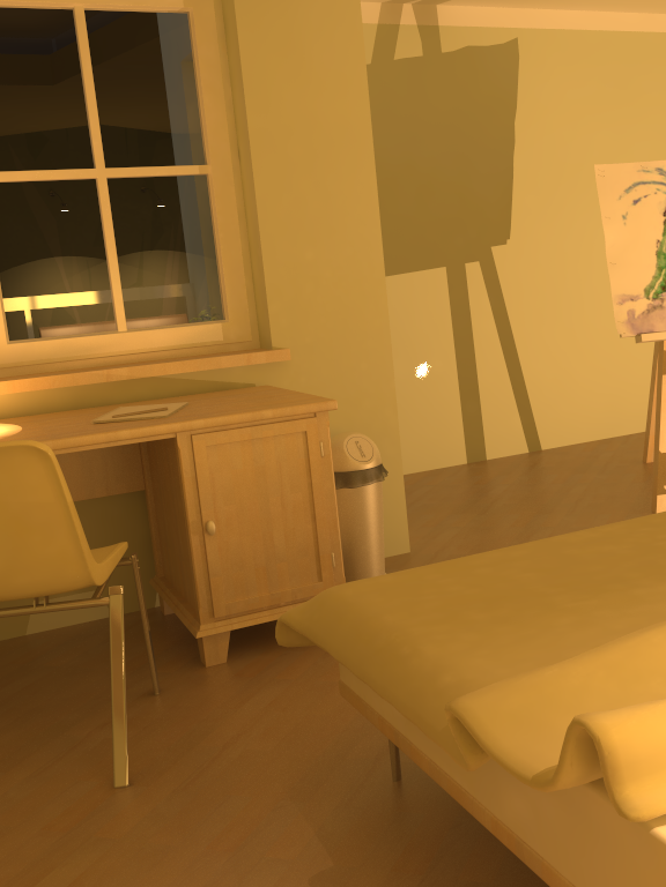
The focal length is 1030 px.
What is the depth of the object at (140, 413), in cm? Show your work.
Endpoints: (113, 418), (168, 410)
Real size ≈ 16.5 cm
Size in pixels = √((168 − 113)² + (418 − 410)²) = 56 px
Depth = focal length × real size / size in pixels = 1030 × 16.5 / 56 = 303.5 cm
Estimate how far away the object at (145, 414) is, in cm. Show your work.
Endpoints: (98, 417), (179, 409)
Real size ≈ 24.5 cm
Size in pixels = √((179 − 98)² + (417 − 409)²) = 81 px
Depth = focal length × real size / size in pixels = 1030 × 24.5 / 81 = 311.5 cm
